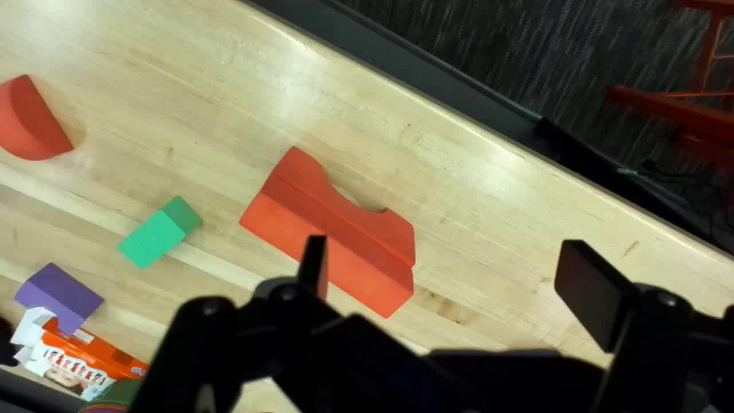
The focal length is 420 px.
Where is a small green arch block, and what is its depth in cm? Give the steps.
Pixel: (153, 238)
Opposite edges: (129, 259), (191, 207)
Span in pixels = √((191 - 129)² + (259 - 207)²) = 81 px
Real span ≈ 8.3 cm
Depth = focal length × real span / span in pixels = 420 × 8.3 / 81 = 43.0 cm
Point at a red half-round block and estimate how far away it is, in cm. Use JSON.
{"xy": [31, 123], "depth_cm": 39.5}
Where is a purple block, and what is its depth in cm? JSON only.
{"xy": [60, 295], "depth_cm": 48.5}
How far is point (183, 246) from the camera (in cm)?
48.1
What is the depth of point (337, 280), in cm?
34.5
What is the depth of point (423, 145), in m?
0.41
